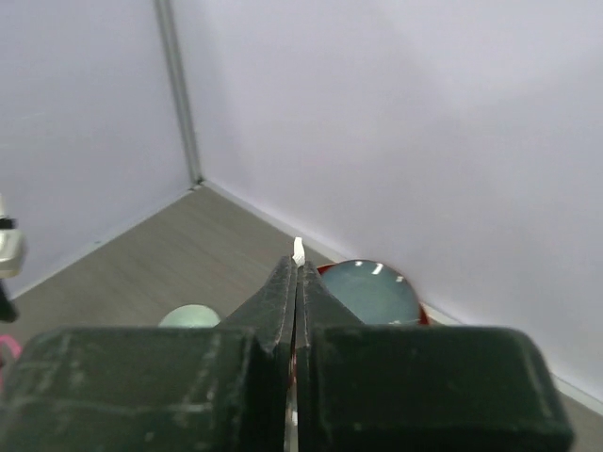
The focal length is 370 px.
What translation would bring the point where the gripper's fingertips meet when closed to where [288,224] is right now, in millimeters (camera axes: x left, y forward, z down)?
(33, 774, -20)

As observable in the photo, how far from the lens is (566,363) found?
62.8 cm

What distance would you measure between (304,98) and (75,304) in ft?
1.98

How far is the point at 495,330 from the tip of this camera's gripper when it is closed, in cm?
11.7

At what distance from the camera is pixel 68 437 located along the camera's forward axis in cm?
2.8

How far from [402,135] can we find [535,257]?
28.2 centimetres

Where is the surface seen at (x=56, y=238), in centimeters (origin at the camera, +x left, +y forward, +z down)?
(55.5, 82.1, 3.0)

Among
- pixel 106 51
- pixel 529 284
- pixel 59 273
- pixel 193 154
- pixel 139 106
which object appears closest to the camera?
pixel 529 284

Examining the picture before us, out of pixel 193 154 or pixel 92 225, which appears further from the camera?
pixel 193 154

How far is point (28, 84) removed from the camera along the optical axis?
25.69 inches

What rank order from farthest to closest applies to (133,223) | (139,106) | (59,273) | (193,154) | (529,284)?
1. (193,154)
2. (133,223)
3. (139,106)
4. (59,273)
5. (529,284)

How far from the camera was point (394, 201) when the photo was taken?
2.245 feet

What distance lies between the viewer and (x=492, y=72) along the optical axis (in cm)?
47.8

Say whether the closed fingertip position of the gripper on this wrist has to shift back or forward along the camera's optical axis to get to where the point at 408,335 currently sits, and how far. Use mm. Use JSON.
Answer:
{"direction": "back", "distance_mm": 116}

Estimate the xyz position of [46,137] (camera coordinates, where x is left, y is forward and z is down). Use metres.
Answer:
(0.501, 0.713, -0.171)

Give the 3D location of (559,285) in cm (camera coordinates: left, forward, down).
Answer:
(-39.7, 56.6, 9.4)

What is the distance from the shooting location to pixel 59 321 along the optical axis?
699mm

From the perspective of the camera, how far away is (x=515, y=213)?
1.811 ft

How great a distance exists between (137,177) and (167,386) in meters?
0.99

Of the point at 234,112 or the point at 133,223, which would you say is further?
the point at 133,223

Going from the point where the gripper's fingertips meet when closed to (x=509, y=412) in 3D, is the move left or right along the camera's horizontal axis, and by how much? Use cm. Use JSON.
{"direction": "right", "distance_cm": 2.0}

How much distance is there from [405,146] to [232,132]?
17.41 inches

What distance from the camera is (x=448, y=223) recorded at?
2.087 ft

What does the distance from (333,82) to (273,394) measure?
2.111 ft

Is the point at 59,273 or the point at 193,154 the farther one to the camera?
the point at 193,154

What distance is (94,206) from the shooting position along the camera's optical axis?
862mm

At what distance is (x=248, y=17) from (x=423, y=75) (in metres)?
0.35
